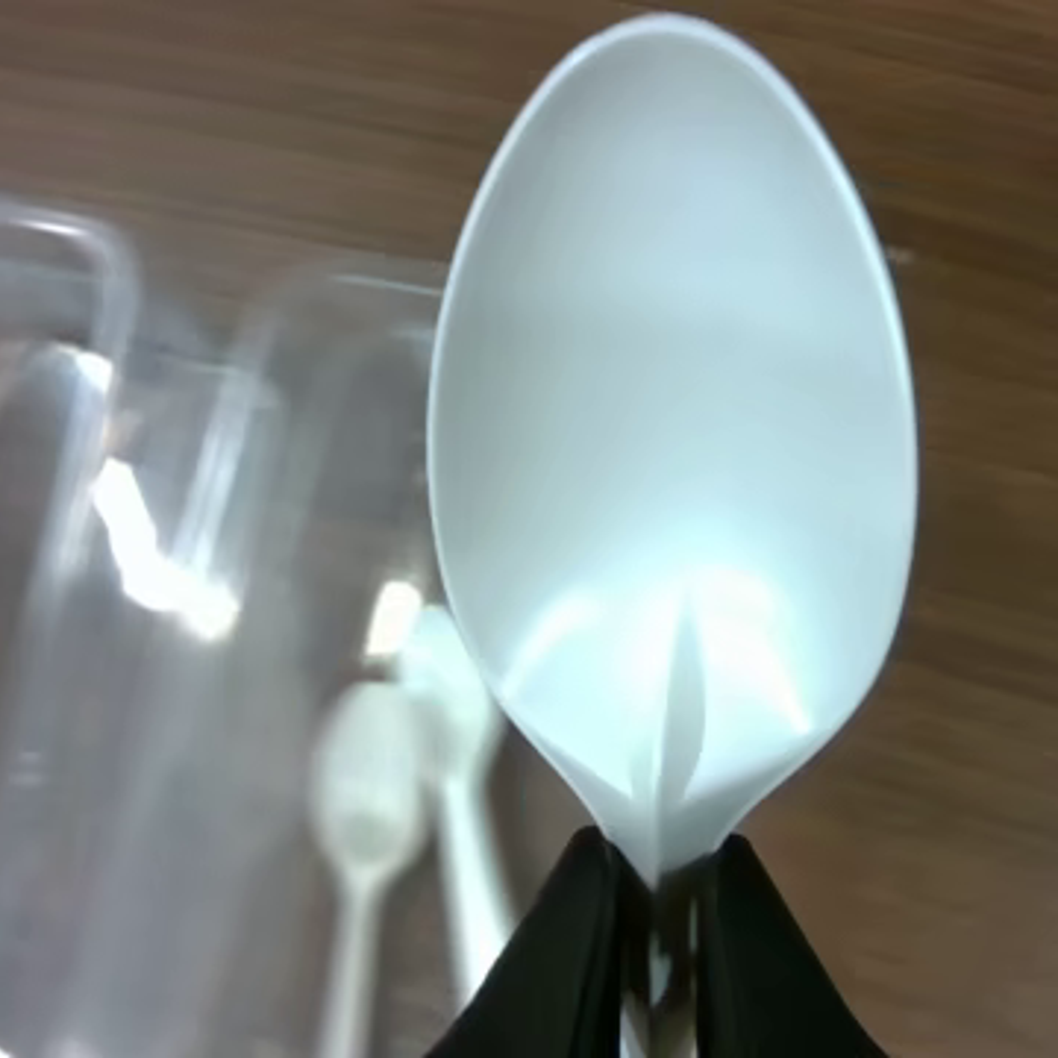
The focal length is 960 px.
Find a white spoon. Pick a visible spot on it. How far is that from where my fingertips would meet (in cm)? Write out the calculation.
Where the fingertips would meet: at (656, 875), depth ≈ 9.5 cm
White spoon: at (368, 794), depth ≈ 30.2 cm
Ahead = object depth - fingertip depth = 30.2 - 9.5 = 20.7 cm
Right of the fingertips ≈ -9.2 cm
Down from the fingertips ≈ 5.1 cm
Total distance = sqrt(ahead^2 + right^2 + down^2) = sqrt(20.7^2 + (-9.2)^2 + 5.1^2) = 23.2 cm
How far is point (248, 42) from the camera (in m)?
0.34
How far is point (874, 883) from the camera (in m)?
0.29
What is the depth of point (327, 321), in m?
0.33
